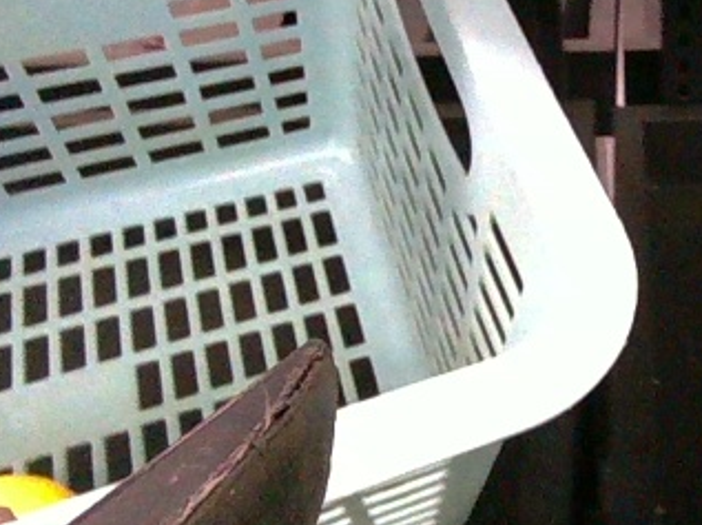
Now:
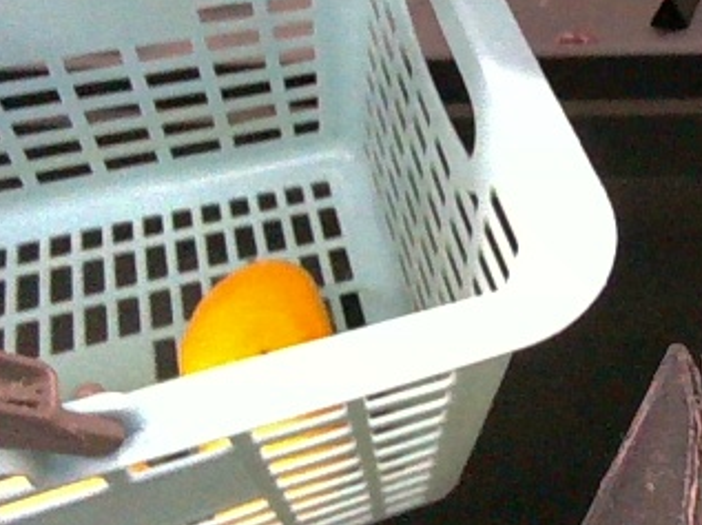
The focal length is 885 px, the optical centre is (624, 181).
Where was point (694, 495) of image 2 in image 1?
on the gripper
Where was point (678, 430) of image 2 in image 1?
on the gripper
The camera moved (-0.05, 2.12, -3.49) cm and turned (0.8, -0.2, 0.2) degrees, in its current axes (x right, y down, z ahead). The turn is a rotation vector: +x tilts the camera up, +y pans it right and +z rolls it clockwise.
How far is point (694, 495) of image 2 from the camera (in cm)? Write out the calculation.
Match in image 1: it moves with the camera, so can't triangulate
Depth by eye ≈ 7.6 cm
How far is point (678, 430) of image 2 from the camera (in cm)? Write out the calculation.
Match in image 1: it moves with the camera, so can't triangulate
Depth by eye ≈ 8.2 cm
